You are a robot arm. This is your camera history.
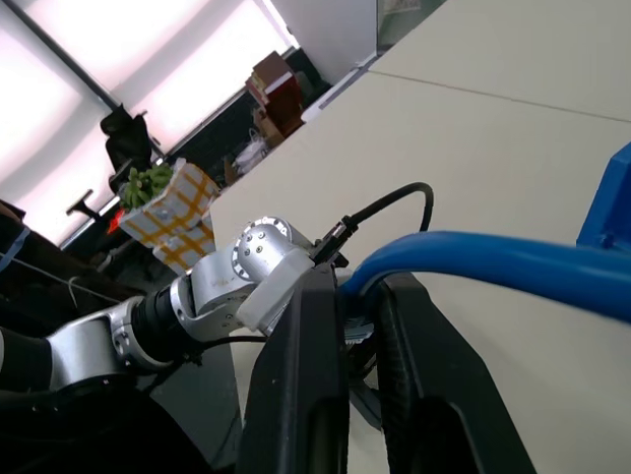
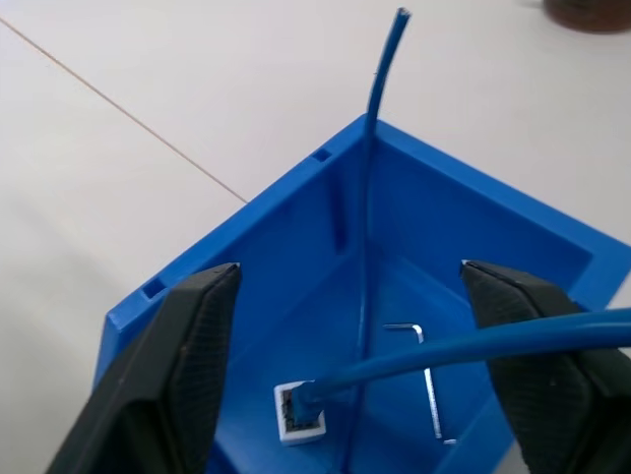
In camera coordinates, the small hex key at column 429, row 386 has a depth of 0.191 m.
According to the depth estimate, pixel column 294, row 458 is 0.178 m from the camera.
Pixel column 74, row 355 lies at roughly 0.228 m from the camera.
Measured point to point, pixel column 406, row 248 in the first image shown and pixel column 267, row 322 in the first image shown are 0.166 m apart.
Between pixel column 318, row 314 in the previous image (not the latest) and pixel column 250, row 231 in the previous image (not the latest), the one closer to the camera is pixel column 318, row 314 in the previous image (not the latest).
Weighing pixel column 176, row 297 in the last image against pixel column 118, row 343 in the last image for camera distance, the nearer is pixel column 176, row 297 in the last image.
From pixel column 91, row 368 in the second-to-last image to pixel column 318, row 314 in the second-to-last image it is 0.311 m.
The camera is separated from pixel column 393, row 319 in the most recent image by 0.210 m.
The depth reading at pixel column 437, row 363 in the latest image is 0.079 m.
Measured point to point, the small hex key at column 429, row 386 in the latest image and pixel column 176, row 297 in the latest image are 0.153 m apart.
